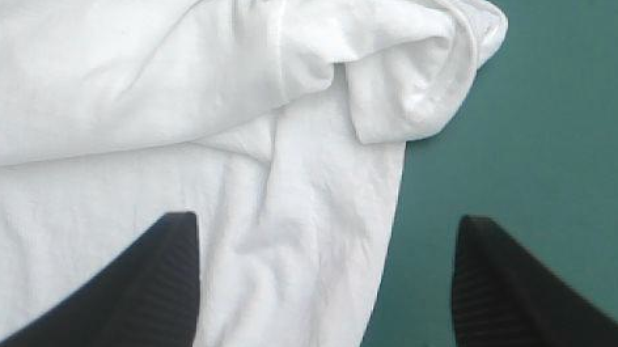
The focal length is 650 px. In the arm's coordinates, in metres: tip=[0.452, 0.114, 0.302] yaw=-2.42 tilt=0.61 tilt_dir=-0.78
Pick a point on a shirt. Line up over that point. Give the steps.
Shirt: at (73, 200)
Spot straight below the gripper: (338, 253)
Gap right in the picture ≈ -0.143 m
Gap up in the picture ≈ 0.026 m
Picture right, in the arm's axes = (cos(yaw), sin(yaw)) = (cos(-2.42), sin(-2.42)) = (-0.751, -0.661)
Picture up, in the arm's axes = (-sin(yaw), cos(yaw)) = (0.661, -0.751)
Move = gap right * picture right + gap up * picture up = -0.143 * (-0.751, -0.661) + 0.026 * (0.661, -0.751) = (0.125, 0.075) m
New position = tip + move = (0.452, 0.114) + (0.125, 0.075) = (0.577, 0.189) m
Distance to move = sqrt(0.125^2 + 0.075^2) = 0.146 m
Lined up already (within 0.02 m)? 0.146 >= 0.02, so no
